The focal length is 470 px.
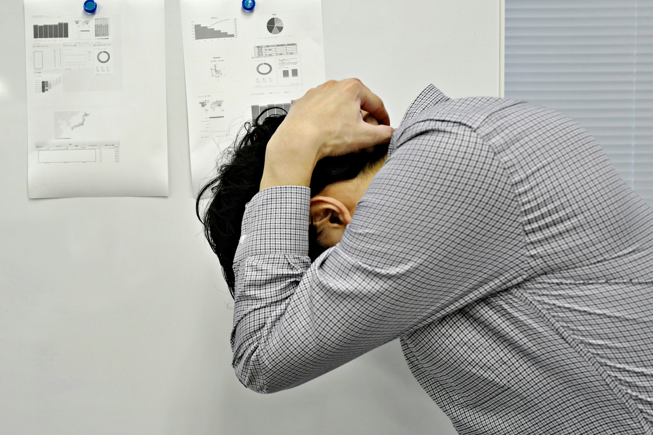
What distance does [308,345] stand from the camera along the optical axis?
0.49 meters

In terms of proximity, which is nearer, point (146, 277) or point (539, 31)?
point (146, 277)

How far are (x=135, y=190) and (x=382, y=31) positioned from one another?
22.7 inches

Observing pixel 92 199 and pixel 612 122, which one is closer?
pixel 92 199

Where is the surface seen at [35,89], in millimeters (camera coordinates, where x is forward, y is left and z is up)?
(938, 579, 255)

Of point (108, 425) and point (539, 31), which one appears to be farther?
point (539, 31)

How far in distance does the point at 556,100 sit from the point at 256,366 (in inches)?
39.6

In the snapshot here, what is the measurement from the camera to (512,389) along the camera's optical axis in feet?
1.67

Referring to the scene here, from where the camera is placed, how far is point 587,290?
0.46 meters

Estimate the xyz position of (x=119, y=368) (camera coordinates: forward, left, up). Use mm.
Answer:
(947, 419, -307)

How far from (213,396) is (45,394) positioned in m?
0.34

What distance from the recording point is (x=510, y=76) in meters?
1.14

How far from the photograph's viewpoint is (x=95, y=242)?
95cm

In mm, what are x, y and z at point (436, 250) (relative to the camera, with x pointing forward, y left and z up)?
(451, -107, -32)

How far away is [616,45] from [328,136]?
957 millimetres

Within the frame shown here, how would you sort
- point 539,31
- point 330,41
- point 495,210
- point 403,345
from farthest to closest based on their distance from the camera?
point 539,31, point 330,41, point 403,345, point 495,210

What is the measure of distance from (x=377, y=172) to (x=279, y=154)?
128 millimetres

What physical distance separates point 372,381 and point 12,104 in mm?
912

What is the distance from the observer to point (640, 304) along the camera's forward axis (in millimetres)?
455

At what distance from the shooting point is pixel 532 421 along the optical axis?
0.52 meters

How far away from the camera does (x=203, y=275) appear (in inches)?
36.8

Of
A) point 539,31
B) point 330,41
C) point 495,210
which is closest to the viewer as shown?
point 495,210

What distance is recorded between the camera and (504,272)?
1.53ft
